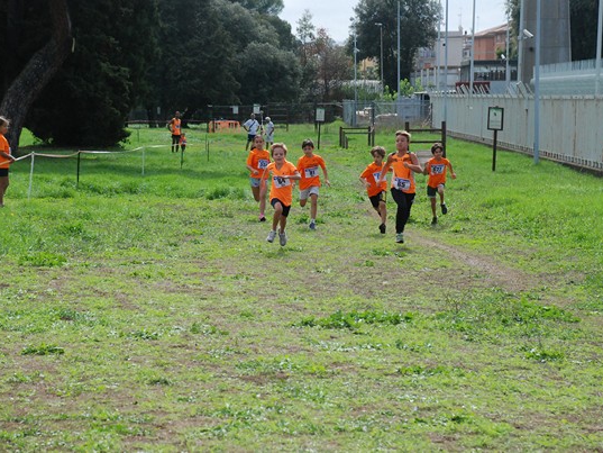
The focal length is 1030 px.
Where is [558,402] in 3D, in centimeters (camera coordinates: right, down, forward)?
(188, 129, 750)

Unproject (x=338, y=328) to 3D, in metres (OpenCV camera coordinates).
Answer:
(0.37, 1.01, 10.20)

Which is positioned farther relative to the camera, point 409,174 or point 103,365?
point 409,174

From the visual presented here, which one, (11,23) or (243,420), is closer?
(243,420)

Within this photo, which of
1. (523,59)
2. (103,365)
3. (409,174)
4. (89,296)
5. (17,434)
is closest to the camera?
(17,434)

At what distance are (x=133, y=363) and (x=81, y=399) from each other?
43.8 inches

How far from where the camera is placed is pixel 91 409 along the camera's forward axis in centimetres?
713

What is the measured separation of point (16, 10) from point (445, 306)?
3098 centimetres

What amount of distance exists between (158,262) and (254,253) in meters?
1.67

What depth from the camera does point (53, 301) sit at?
11.4 metres

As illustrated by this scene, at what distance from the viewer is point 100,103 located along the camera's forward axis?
142ft

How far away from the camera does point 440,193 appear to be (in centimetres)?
2070

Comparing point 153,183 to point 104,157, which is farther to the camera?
point 104,157

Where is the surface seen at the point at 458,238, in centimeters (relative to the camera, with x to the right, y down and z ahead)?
(274, 22, 1794)

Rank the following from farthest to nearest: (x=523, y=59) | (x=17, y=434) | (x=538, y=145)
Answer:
(x=523, y=59)
(x=538, y=145)
(x=17, y=434)

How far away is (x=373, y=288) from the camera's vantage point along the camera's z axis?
41.7 feet

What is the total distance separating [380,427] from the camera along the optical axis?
6.79m

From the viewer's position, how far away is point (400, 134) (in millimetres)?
17381

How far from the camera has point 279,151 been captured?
16.5 meters

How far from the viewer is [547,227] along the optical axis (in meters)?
18.6

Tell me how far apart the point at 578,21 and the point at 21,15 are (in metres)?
48.9

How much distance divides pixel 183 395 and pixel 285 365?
1.15m

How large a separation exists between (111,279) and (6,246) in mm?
3085
